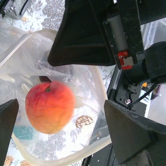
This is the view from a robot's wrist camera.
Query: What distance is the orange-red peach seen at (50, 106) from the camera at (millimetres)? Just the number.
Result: 170
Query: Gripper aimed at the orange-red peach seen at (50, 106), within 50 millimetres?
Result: yes
